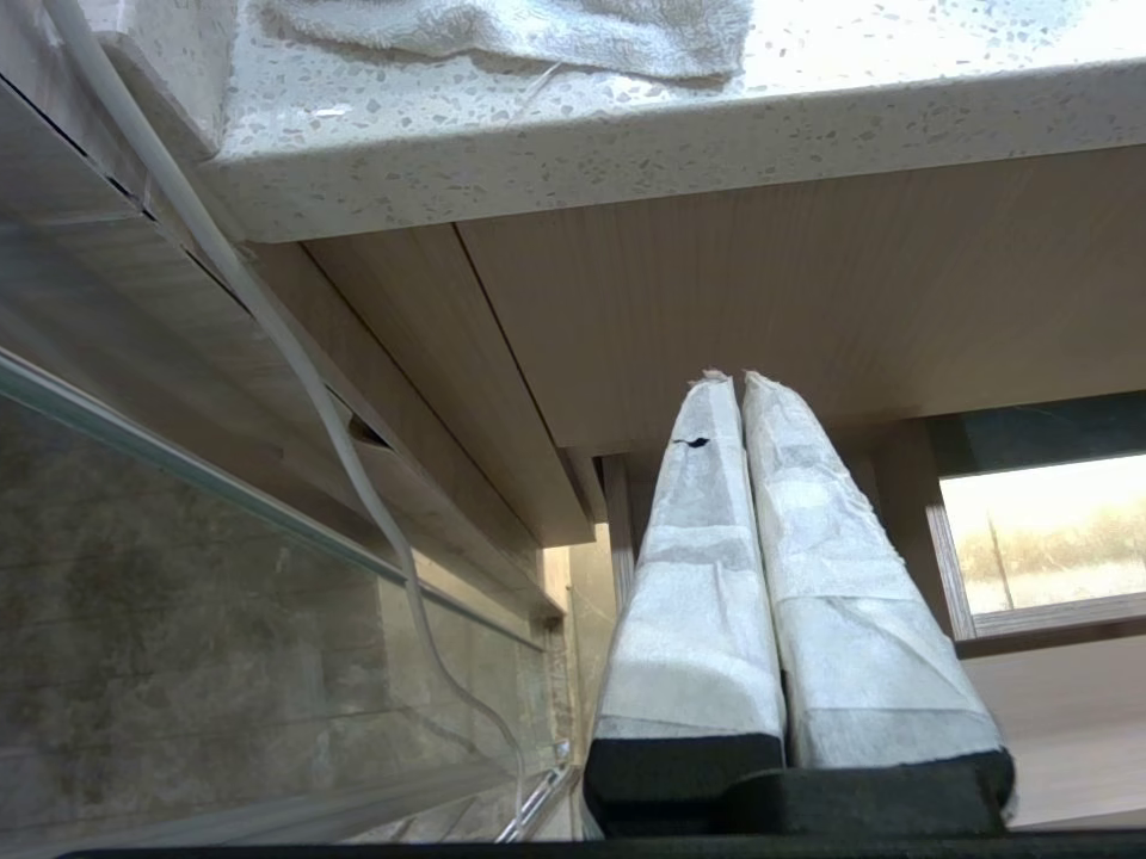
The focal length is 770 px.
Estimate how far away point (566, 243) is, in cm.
30.7
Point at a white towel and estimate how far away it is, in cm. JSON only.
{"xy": [646, 37], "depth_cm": 21.7}
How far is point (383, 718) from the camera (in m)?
0.406
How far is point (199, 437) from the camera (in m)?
0.276
